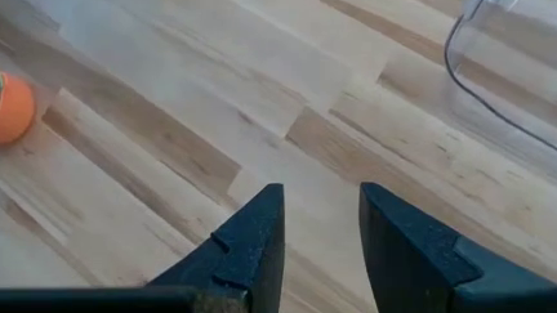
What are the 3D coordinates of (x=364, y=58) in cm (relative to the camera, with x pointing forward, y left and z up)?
(38.7, -8.1, 9.3)

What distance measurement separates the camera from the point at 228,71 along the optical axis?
0.419 metres

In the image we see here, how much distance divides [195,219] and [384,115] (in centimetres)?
20.6

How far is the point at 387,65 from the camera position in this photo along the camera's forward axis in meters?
0.381

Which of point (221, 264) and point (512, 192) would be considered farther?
point (512, 192)

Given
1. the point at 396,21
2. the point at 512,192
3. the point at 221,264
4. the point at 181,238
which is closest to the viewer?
the point at 221,264

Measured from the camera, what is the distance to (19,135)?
46.6cm

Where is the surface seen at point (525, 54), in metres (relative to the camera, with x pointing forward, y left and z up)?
(0.352, -0.215, 0.089)

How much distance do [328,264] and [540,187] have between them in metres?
0.190

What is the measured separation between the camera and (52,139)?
0.461 m

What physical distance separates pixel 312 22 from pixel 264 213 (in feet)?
1.145

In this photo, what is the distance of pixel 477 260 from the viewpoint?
66 millimetres

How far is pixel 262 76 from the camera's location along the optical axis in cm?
41.0

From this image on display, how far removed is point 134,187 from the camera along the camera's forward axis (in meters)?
0.431

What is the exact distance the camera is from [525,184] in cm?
34.4

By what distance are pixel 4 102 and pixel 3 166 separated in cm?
8.9

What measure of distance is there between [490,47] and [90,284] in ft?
1.461

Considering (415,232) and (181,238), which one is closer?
(415,232)

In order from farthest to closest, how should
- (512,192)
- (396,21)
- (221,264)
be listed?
1. (396,21)
2. (512,192)
3. (221,264)

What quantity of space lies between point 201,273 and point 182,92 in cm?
38.6

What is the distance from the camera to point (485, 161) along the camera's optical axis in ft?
1.159

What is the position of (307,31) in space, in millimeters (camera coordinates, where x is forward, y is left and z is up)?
(403, -29, 123)
